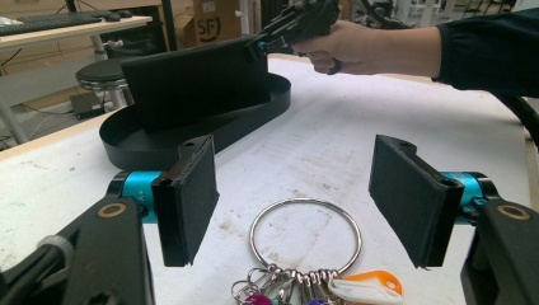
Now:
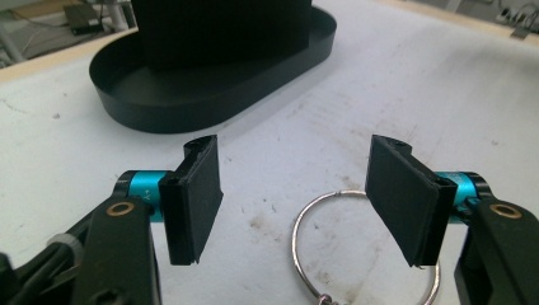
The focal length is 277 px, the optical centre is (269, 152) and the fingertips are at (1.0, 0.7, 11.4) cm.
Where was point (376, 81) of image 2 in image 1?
[324, 123]
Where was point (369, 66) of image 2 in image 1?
[319, 113]
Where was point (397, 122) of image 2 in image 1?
[338, 150]
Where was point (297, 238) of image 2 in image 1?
[254, 232]
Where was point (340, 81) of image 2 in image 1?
[295, 126]
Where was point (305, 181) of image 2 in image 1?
[264, 195]
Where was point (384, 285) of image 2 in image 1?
[320, 257]
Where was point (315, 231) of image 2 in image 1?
[270, 227]
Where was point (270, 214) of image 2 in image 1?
[235, 219]
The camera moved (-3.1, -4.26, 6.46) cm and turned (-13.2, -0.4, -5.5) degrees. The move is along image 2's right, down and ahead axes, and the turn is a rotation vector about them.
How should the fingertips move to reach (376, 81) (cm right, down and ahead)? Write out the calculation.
Match in image 1: (324, 123)
Lens distortion: small
Corrected for the turn = (324, 123) rotated by (13.2, 0.4, 5.5) degrees = (335, 62)
Disparity in x = 335 - 376 = -41 px
Pixels from centre = 335 - 269 = 66 px
Depth = (focal length * move right - pixels from centre * move ahead) / disparity = (277 * (-3.1) - 66 * 6.46) / (-41) = (-858.7 - 426.36) / (-41) = -1285.06 / (-41) = 31.3 cm
Right of the camera = (x - centre x) * depth / focal length = (376 - 269) * 31.3 / 277 = 12.1 cm
Down from the camera = (y - centre y) * depth / focal length = (81 - 152) * 31.3 / 277 = -8.0 cm
From the fingertips = (right, down, depth) - fingertips = (12.1, -8.0, 31.3) - (1.0, 0.7, 11.4) = (11.1, -8.7, 19.9) cm
Is that point where the fingertips would close? no
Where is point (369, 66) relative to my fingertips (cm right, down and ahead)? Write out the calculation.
Match in image 1: (319, 113)
Lens distortion: small
Corrected for the turn = (319, 113) rotated by (13.2, 0.4, 5.5) degrees = (331, 50)
Disparity in x = 331 - 369 = -38 px
Pixels from centre = 331 - 269 = 62 px
Depth = (focal length * move right - pixels from centre * move ahead) / disparity = (277 * (-3.1) - 62 * 6.46) / (-38) = (-858.7 - 400.52) / (-38) = -1259.22 / (-38) = 33.1 cm
Right of the camera = (x - centre x) * depth / focal length = (369 - 269) * 33.1 / 277 = 11.9 cm
Down from the camera = (y - centre y) * depth / focal length = (66 - 152) * 33.1 / 277 = -10.3 cm
From the fingertips = (right, down, depth) - fingertips = (11.9, -10.3, 33.1) - (1.0, 0.7, 11.4) = (10.9, -11.0, 21.7) cm
Is that point where the fingertips would close? no
